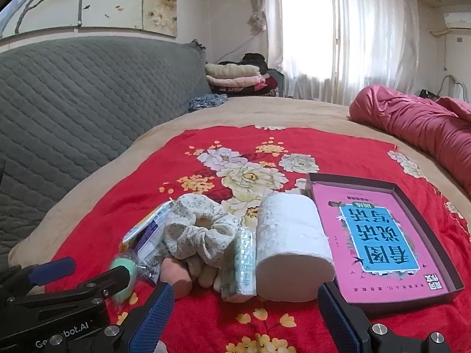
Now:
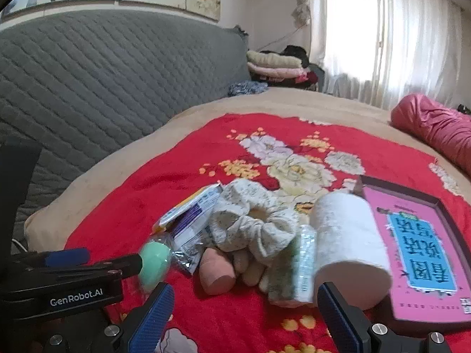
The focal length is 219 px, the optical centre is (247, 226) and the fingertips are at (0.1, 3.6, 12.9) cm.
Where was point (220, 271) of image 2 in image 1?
[176, 276]
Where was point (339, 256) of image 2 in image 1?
[274, 250]
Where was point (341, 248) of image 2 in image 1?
[276, 242]
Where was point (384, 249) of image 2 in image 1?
[323, 239]
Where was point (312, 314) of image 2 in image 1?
[264, 307]
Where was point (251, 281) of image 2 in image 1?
[206, 283]
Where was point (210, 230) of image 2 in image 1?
[165, 242]
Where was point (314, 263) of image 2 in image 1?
[254, 260]
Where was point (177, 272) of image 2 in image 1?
[142, 282]
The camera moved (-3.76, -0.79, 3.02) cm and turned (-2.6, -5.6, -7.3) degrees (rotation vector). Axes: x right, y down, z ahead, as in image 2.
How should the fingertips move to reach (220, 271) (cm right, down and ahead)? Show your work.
In image 1: (176, 276)
Lens distortion: too large to triangulate
Estimated depth ≈ 22.2 cm
Right of the camera ≈ -2.9 cm
Down from the camera ≈ 4.7 cm
From the fingertips = (right, down, depth) − fingertips = (-2.9, 4.7, 22.2) − (0.1, 3.6, 12.9) = (-3.0, 1.1, 9.3) cm
Between the fingers? no
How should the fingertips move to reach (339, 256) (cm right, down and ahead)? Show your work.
In image 1: (274, 250)
Lens distortion: too large to triangulate
Estimated depth ≈ 18.3 cm
Right of the camera ≈ 8.3 cm
Down from the camera ≈ 2.7 cm
From the fingertips = (right, down, depth) − fingertips = (8.3, 2.7, 18.3) − (0.1, 3.6, 12.9) = (8.2, -0.9, 5.4) cm
Between the fingers? no
